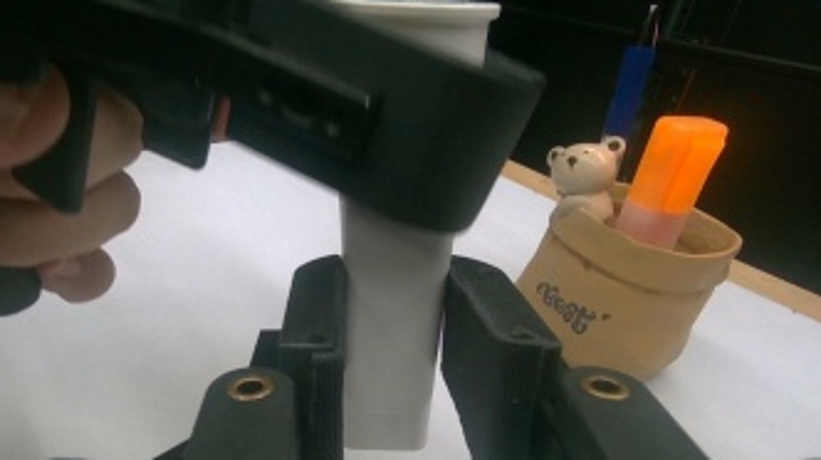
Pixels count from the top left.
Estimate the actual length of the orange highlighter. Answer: roughly 52mm
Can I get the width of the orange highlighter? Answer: roughly 23mm
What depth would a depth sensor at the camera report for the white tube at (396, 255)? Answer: roughly 107mm
